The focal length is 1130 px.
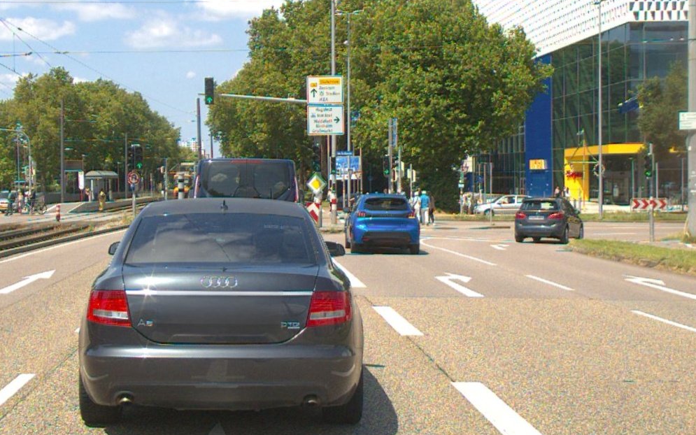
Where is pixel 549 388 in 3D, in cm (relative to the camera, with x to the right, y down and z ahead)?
(156, 127, 895)

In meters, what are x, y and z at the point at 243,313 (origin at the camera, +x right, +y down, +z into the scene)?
(-0.62, 0.54, 6.68)

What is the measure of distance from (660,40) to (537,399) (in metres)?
29.3

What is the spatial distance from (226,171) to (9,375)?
11714 millimetres

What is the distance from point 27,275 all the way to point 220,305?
14249mm

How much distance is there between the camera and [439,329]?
12.6 m

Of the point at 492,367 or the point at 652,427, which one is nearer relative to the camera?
the point at 652,427

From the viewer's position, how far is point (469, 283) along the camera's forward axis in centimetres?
1913

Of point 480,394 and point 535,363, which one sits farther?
point 535,363

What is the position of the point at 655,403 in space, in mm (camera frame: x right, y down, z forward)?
(2215, 1283, 8376)

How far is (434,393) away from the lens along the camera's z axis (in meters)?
8.58

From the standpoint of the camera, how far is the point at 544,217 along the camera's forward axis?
39.1 m

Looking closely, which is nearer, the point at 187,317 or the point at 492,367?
the point at 187,317

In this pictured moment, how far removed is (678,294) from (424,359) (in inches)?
331

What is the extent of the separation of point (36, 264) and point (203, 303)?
17322 millimetres

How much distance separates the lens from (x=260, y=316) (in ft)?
21.4

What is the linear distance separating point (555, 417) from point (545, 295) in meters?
9.61

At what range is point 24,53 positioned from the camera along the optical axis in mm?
33340

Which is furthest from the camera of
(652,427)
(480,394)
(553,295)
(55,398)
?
(553,295)

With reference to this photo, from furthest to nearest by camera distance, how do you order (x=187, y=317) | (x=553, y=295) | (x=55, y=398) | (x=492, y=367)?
1. (x=553, y=295)
2. (x=492, y=367)
3. (x=55, y=398)
4. (x=187, y=317)

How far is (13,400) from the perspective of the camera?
26.6 ft

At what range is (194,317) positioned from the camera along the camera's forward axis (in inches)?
257

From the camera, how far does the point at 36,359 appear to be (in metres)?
9.94
